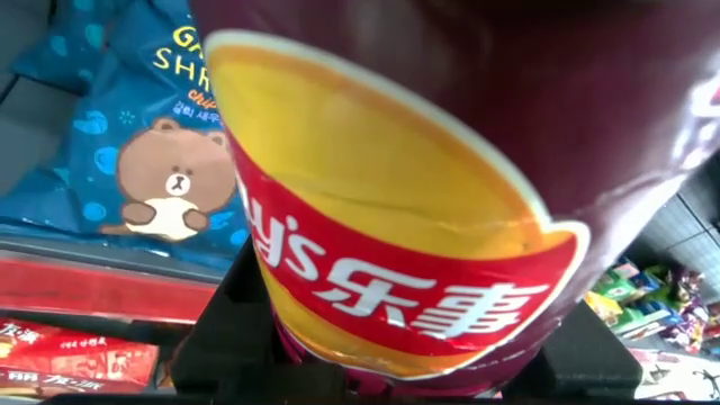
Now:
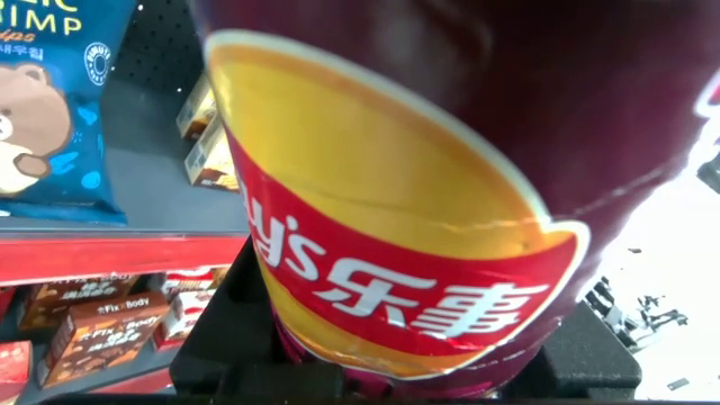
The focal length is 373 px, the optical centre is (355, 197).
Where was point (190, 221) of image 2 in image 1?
hidden
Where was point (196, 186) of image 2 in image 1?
hidden
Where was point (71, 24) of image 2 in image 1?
hidden
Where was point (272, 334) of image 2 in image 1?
on the gripper
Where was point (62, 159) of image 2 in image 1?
[220, 216]
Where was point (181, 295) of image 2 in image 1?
hidden
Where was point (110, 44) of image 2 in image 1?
hidden
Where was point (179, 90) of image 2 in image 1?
hidden
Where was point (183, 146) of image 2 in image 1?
hidden
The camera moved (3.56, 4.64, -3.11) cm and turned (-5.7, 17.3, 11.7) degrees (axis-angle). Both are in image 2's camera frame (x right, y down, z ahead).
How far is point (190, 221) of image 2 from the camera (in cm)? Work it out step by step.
Same point in image 1: hidden, so can't triangulate
Depth ≈ 41.1 cm
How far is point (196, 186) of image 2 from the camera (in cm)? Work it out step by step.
Same point in image 1: hidden, so can't triangulate
Depth ≈ 45.2 cm
